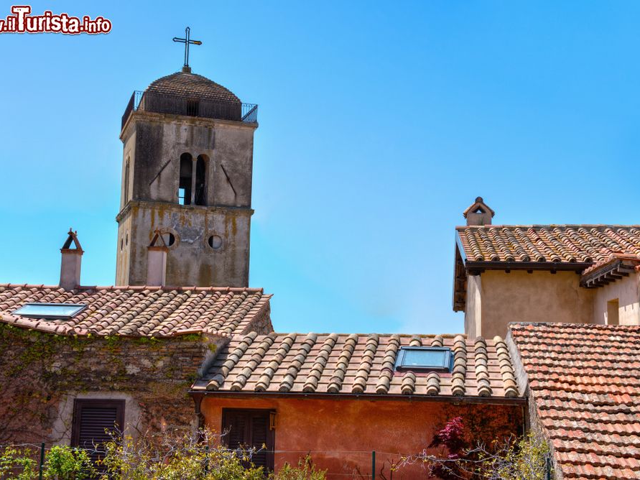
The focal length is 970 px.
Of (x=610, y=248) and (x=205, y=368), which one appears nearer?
(x=205, y=368)

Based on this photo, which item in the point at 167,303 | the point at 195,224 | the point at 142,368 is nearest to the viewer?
the point at 142,368

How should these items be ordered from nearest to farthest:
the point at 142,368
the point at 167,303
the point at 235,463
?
1. the point at 235,463
2. the point at 142,368
3. the point at 167,303

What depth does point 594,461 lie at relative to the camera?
1226cm

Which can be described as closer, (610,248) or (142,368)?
(142,368)

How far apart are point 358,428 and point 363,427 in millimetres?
72

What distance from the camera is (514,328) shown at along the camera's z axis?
649 inches

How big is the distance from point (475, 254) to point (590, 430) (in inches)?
320

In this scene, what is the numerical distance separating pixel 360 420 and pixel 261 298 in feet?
20.1

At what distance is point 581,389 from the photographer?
14089mm

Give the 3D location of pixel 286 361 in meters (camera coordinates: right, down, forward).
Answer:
(-0.58, 2.08, 16.61)

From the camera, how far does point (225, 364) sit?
1638cm

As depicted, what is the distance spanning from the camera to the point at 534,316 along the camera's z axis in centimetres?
2055

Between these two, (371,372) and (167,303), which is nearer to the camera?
(371,372)

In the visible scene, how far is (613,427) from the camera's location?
43.1ft

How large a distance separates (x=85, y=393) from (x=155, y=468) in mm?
3140

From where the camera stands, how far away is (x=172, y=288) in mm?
20901

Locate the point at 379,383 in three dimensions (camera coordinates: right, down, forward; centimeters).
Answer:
(94, 225, 1527)

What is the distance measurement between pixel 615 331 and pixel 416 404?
3739 mm

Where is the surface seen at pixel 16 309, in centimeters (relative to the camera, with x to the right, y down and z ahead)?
(-599, 137, 1916)

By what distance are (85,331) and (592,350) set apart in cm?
832

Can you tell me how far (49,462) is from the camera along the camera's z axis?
14.3m

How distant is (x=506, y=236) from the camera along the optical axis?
75.5ft
